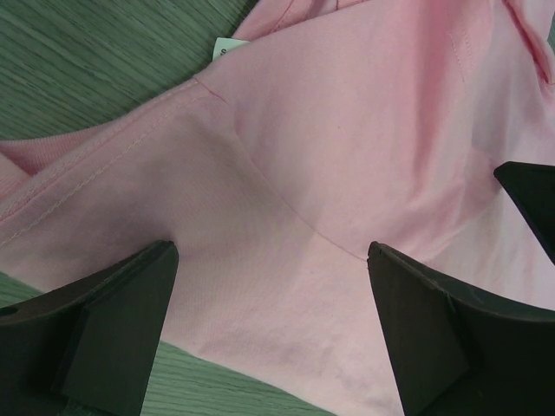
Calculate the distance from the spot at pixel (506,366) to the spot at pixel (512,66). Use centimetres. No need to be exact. I get 29 cm.
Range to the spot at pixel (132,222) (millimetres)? It's 141 mm away.
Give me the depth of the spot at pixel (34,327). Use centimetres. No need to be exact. 6 cm.
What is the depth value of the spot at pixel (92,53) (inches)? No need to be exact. The depth is 5 in.
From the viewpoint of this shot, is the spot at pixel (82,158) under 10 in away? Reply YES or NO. YES.
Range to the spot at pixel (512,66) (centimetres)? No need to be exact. Around 27 cm.
